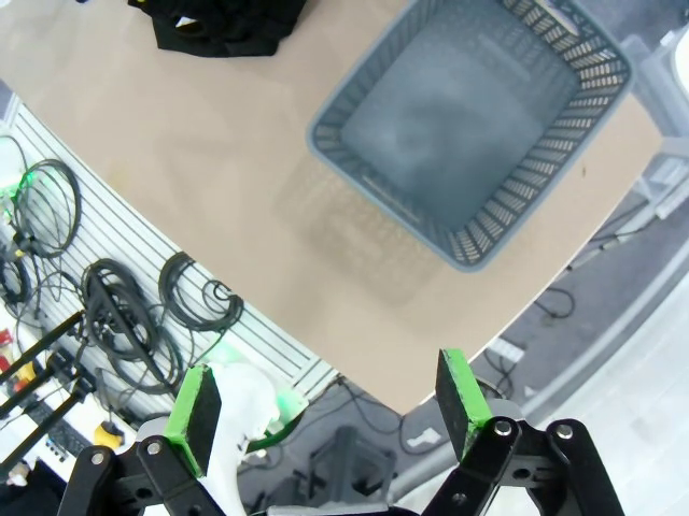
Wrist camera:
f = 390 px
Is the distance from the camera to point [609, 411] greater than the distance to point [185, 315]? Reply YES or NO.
YES
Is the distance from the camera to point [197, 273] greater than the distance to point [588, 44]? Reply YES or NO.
YES
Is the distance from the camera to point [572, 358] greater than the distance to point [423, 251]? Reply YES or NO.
YES
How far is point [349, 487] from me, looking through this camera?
Looks like 56.8 inches.
